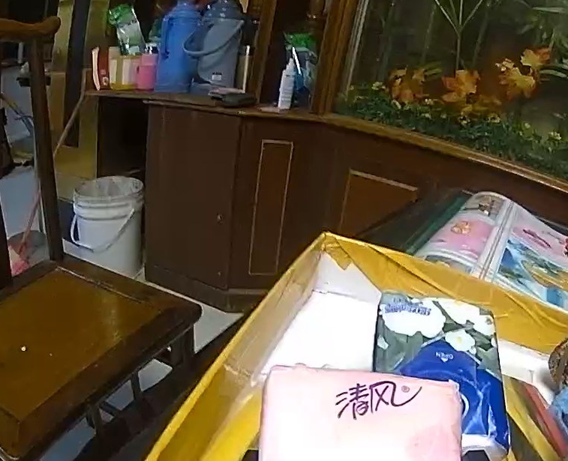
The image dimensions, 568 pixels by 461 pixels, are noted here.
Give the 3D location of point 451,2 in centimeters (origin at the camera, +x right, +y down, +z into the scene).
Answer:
(47.2, -74.6, 126.2)

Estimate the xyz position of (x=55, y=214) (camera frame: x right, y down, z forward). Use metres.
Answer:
(-0.485, -0.057, 0.898)

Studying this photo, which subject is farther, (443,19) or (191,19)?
(191,19)

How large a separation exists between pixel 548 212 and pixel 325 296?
1.15m

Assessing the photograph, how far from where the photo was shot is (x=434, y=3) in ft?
4.23

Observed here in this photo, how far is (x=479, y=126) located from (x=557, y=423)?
1.29 m

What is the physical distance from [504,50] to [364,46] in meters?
0.45

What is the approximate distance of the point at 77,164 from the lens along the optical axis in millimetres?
2007

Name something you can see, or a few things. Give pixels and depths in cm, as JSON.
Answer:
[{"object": "white bucket", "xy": [108, 215], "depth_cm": 173.9}, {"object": "yellow-lined cardboard box", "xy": [190, 436], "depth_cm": 15.5}, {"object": "wooden cabinet", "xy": [258, 189], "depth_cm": 156.7}, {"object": "wooden chair", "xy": [18, 316], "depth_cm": 73.1}]

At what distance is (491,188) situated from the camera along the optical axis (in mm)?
1263

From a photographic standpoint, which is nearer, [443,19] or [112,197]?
[443,19]

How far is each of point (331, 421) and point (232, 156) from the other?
56.28 inches

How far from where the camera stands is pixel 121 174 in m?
2.03

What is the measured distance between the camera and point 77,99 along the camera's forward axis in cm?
190.4

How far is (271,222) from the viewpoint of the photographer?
5.282 feet

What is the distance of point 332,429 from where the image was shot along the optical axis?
0.10 metres

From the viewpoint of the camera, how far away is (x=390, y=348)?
17.4cm

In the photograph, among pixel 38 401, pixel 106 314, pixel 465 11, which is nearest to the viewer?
pixel 38 401
